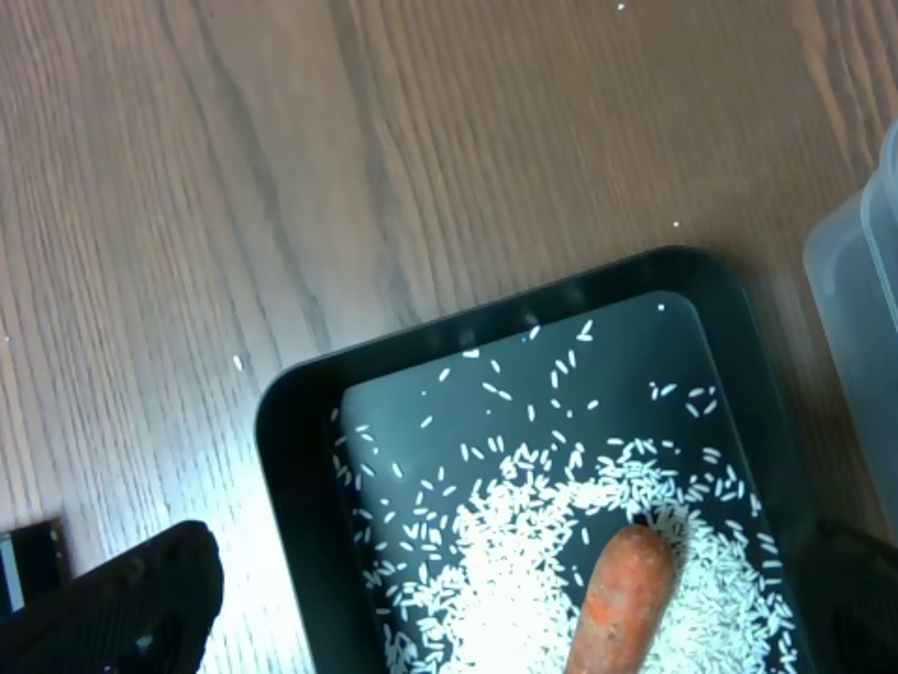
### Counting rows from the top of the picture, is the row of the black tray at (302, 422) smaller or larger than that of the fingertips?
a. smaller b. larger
a

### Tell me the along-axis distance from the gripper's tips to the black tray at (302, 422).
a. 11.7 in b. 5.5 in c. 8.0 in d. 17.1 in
b

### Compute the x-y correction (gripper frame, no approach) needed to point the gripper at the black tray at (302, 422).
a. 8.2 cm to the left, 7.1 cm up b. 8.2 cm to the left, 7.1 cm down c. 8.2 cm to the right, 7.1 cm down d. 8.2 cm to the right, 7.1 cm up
b

